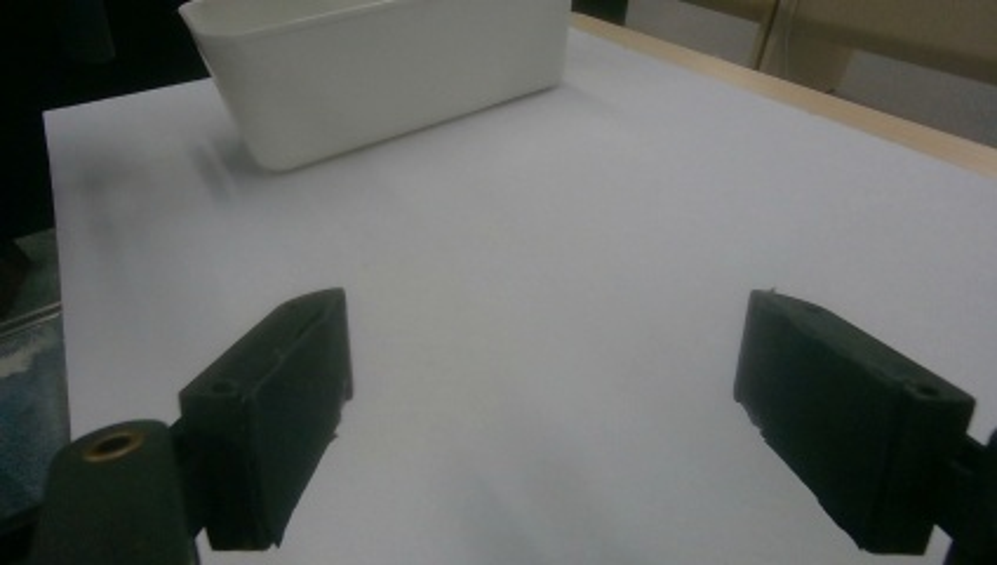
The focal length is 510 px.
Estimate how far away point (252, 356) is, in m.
0.073
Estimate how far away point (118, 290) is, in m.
0.274
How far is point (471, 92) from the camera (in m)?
0.396
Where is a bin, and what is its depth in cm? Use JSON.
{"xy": [389, 64], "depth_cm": 34.8}
